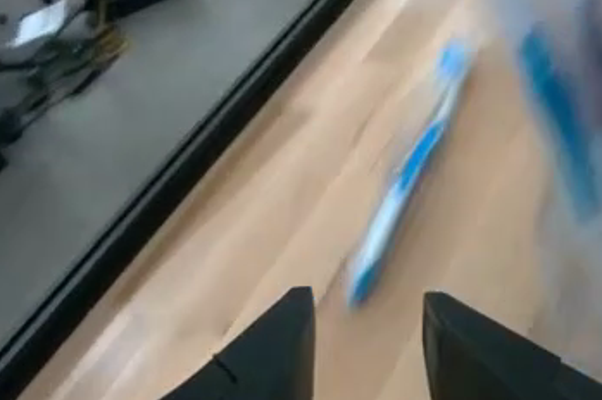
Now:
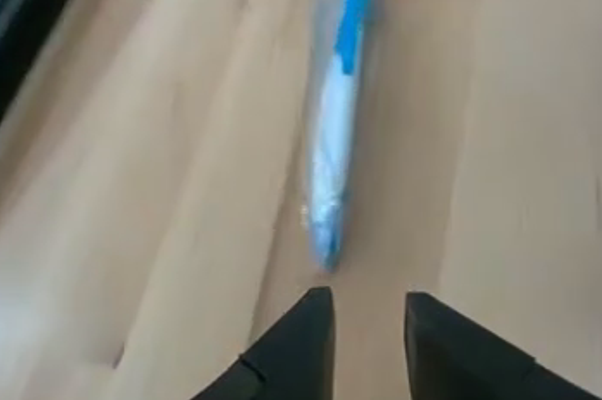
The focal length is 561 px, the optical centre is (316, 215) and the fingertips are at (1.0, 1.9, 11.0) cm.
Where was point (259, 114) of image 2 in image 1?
[345, 210]
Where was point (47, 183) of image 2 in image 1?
[209, 229]
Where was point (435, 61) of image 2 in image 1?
[459, 199]
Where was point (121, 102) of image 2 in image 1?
[264, 188]
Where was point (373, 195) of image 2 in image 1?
[398, 268]
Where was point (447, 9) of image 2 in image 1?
[477, 168]
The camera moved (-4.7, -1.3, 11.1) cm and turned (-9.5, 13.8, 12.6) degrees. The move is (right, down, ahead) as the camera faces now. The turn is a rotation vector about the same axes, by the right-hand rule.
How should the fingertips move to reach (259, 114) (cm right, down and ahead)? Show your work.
In image 1: (345, 210)
Lens distortion: small
Without the rotation = (345, 210) rotated by (9.5, -13.8, -12.6) degrees = (196, 124)
Disparity in x = 196 - 259 = -63 px
Pixels from centre = 196 - 316 = -120 px
Depth = (focal length × move right - pixels from centre × move ahead) / disparity = (561 × (-4.7) - (-120) × 11.1) / (-63) = (-2636.7 - (-1332)) / (-63) = -1304.7 / (-63) = 20.7 cm
Right of the camera = (x - centre x) × depth / focal length = (259 - 316) × 20.7 / 561 = -2.1 cm
Down from the camera = (y - centre y) × depth / focal length = (114 - 215) × 20.7 / 561 = -3.7 cm
Offset = (right, down, depth) - fingertips = (-2.1, -3.7, 20.7) - (1.0, 1.9, 11.0) = (-3.1, -5.6, 9.7) cm
Between the fingers? no
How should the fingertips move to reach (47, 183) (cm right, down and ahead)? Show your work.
In image 1: (209, 229)
Lens distortion: small
Without the rotation = (209, 229) rotated by (9.5, -13.8, -12.6) degrees = (54, 174)
Disparity in y = 174 - 183 = -9 px, too small to triangulate
Estimated depth ≈ 22.4 cm
Right of the camera = (x - centre x) × depth / focal length = (47 - 316) × 22.4 / 561 = -10.7 cm
Down from the camera = (y - centre y) × depth / focal length = (183 - 215) × 22.4 / 561 = -1.3 cm
Offset = (right, down, depth) - fingertips = (-10.7, -1.3, 22.4) - (1.0, 1.9, 11.0) = (-11.7, -3.2, 11.4) cm
Between the fingers? no
